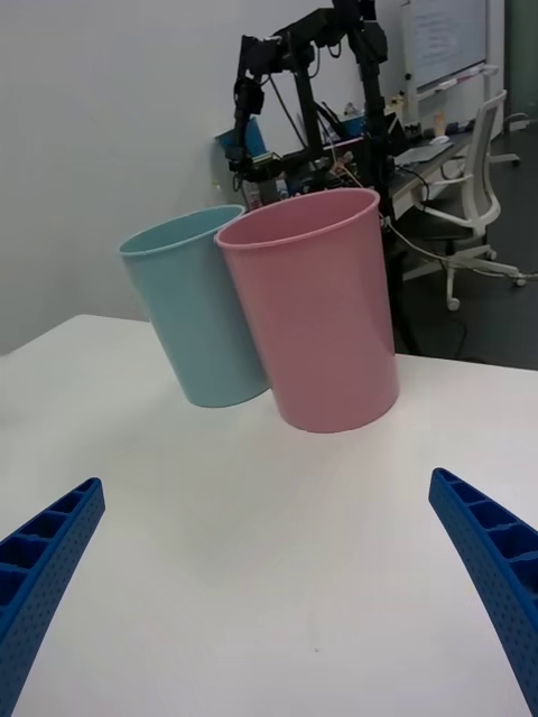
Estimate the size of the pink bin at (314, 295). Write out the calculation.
Actual span ≈ 26.6 cm
Opposite edges: (293, 198), (338, 431)
Span in pixels = √((338 − 293)² + (431 − 198)²) = 237 px
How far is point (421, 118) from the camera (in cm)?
311.2
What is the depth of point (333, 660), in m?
0.290
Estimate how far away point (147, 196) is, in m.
1.782
